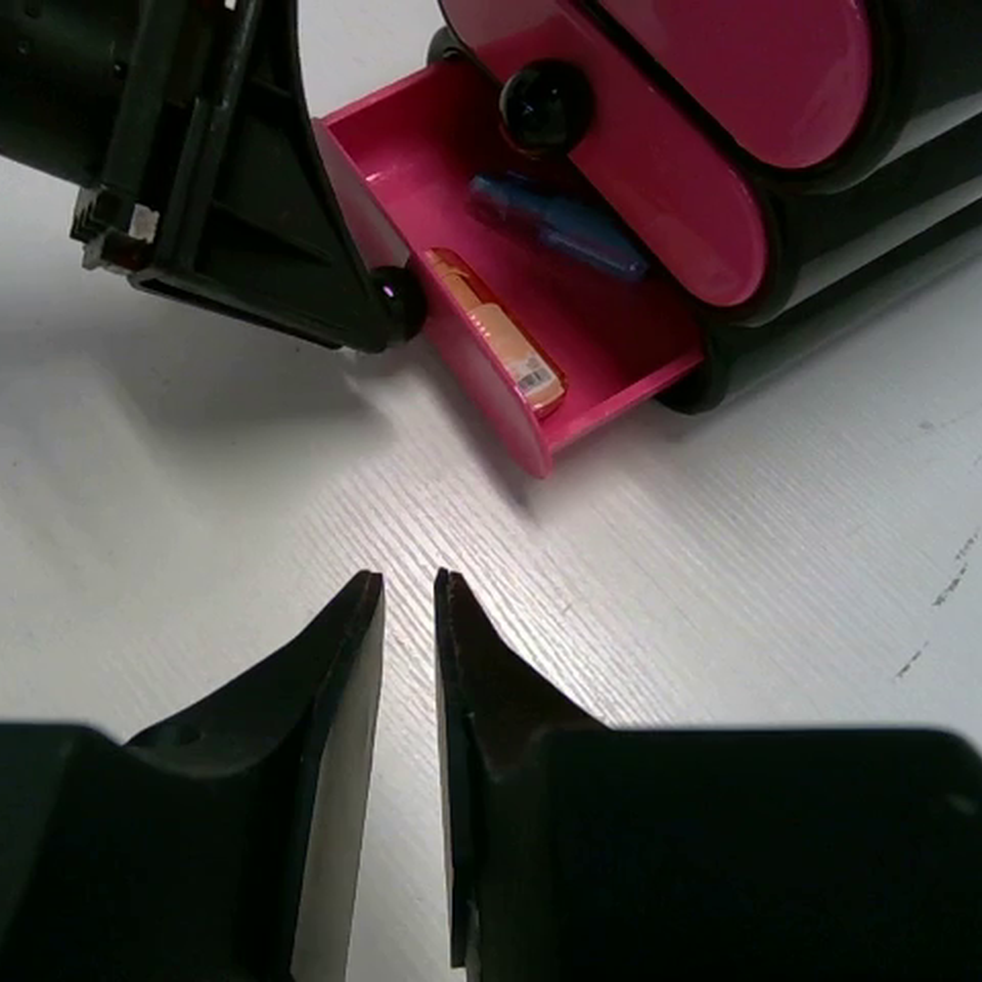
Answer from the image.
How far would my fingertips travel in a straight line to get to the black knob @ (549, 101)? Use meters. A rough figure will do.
0.18

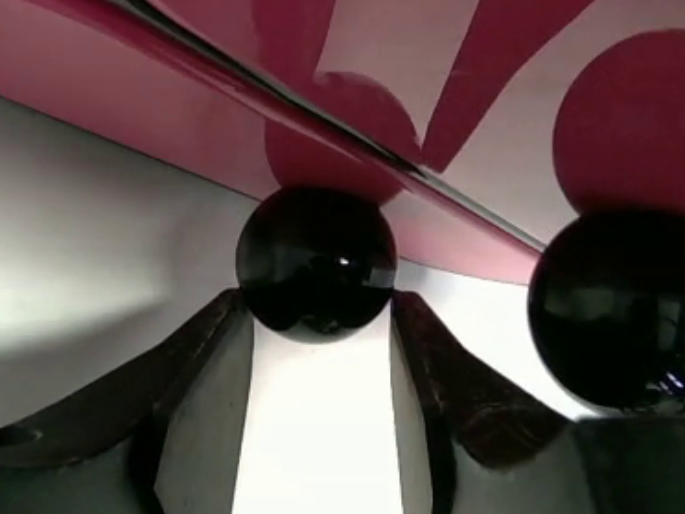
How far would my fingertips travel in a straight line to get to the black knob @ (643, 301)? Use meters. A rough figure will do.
0.07

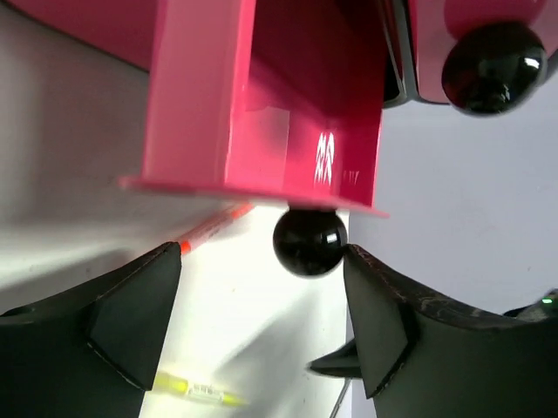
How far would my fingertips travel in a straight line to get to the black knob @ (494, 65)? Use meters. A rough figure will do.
0.11

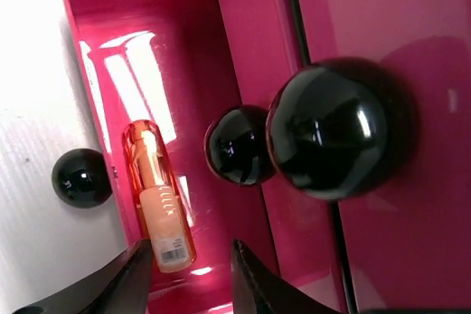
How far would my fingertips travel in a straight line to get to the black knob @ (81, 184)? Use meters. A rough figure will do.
0.06

